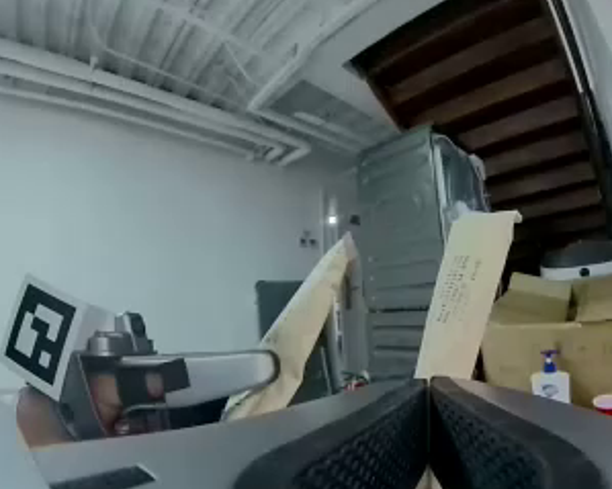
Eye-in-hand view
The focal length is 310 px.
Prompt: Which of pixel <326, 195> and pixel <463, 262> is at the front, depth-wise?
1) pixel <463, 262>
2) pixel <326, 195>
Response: 1) pixel <463, 262>

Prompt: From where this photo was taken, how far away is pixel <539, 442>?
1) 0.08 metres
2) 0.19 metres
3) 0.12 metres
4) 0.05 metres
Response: 4) 0.05 metres

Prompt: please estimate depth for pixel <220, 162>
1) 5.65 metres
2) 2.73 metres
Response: 2) 2.73 metres

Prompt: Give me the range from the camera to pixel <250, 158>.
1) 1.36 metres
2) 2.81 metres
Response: 2) 2.81 metres

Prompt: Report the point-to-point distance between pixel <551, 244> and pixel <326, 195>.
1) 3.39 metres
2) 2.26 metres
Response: 2) 2.26 metres

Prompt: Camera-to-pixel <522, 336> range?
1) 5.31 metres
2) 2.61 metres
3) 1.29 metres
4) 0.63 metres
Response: 4) 0.63 metres

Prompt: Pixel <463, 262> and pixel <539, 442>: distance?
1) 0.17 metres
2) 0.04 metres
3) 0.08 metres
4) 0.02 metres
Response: 3) 0.08 metres

